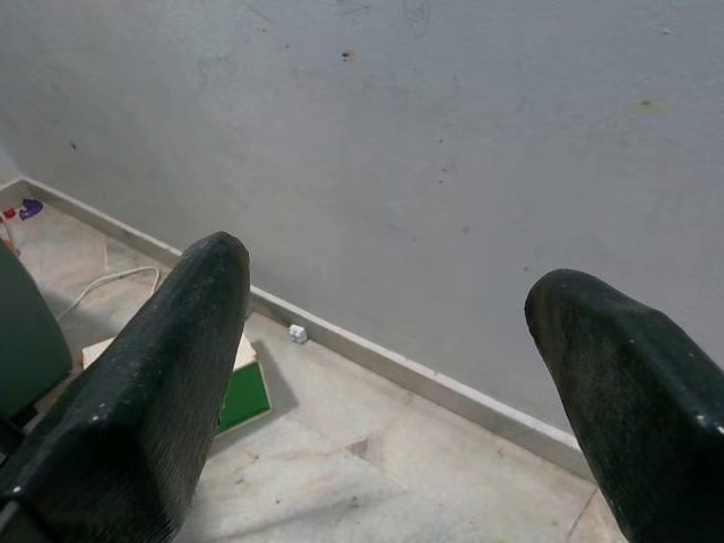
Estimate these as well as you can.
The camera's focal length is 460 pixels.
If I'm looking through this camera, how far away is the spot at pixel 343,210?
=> The spot at pixel 343,210 sits about 29 in away.
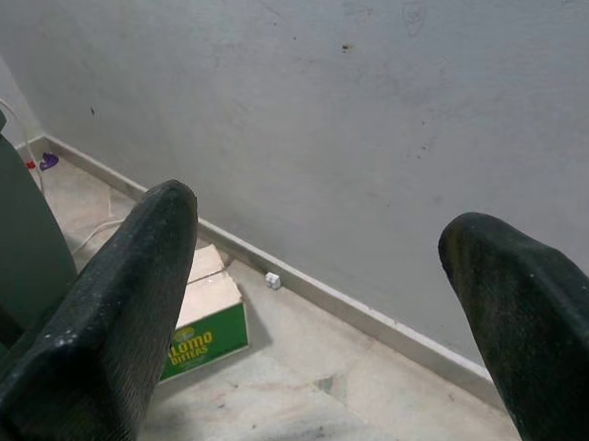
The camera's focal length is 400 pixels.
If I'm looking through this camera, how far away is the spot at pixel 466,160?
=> The spot at pixel 466,160 sits about 22 in away.
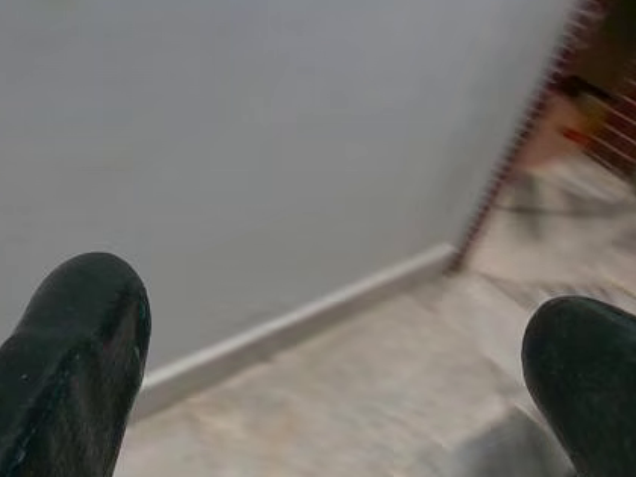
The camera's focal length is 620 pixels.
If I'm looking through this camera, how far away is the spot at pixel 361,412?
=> The spot at pixel 361,412 sits about 41 in away.
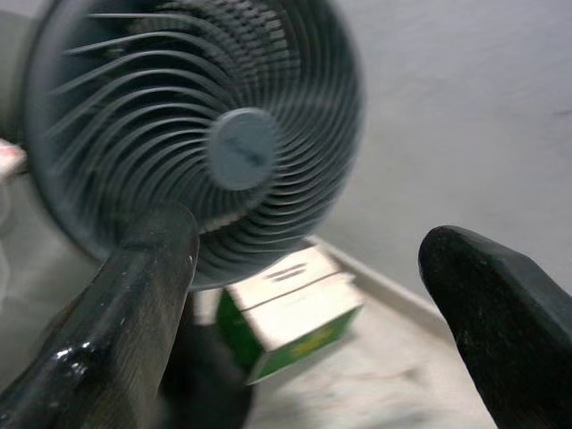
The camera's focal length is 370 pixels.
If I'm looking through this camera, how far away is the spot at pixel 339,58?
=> The spot at pixel 339,58 sits about 11 in away.
